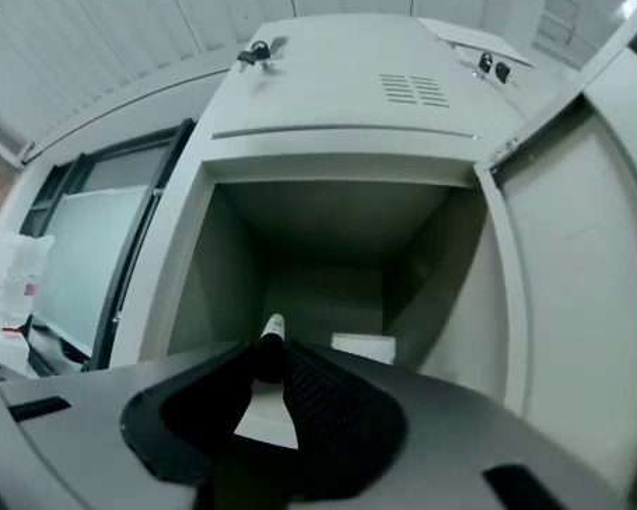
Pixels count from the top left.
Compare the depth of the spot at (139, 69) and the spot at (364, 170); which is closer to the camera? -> spot at (364, 170)
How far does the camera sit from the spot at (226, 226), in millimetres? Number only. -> 283
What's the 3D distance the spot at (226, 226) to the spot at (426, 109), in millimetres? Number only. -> 287
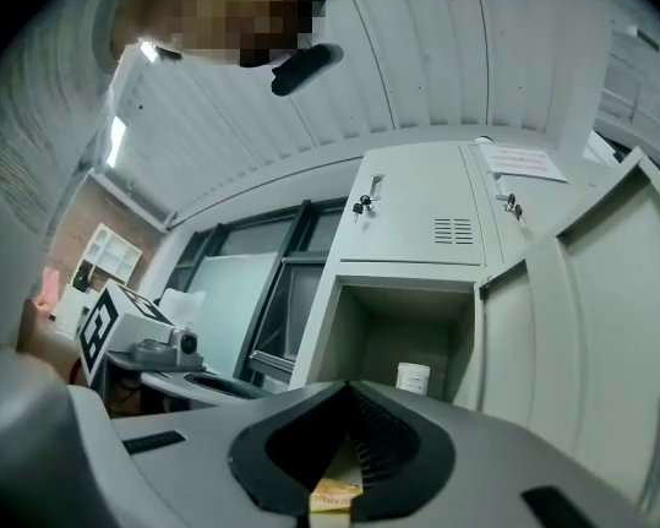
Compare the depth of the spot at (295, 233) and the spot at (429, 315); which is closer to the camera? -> spot at (429, 315)
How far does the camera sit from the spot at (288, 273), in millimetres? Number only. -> 1511
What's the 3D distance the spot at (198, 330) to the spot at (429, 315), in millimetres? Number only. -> 2200
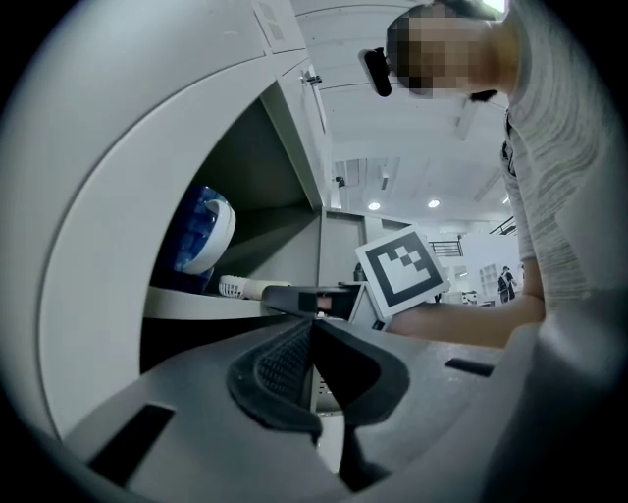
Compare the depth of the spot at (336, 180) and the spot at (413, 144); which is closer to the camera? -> spot at (336, 180)
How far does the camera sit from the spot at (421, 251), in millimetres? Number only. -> 113
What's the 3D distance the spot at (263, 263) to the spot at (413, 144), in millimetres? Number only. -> 1951
